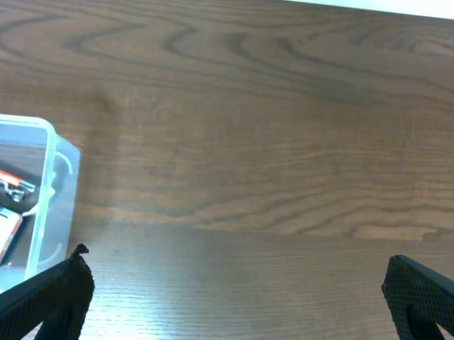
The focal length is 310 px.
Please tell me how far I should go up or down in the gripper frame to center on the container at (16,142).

Go 6.5 cm down.

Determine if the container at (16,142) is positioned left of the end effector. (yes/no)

Yes.

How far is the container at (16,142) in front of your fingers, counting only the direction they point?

Estimated 30.9 cm.

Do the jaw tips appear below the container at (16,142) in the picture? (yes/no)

Yes.

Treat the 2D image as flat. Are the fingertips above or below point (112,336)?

The fingertips appear above point (112,336) in the 2D image.

